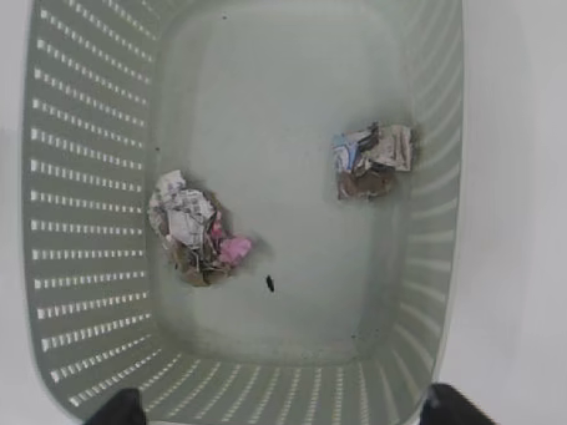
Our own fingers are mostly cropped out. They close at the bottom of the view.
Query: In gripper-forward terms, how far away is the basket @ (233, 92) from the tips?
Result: 8.7 in
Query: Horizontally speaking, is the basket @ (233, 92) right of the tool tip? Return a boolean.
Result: False
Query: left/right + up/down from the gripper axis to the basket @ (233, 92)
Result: Left: 0.7 in / up: 1.2 in
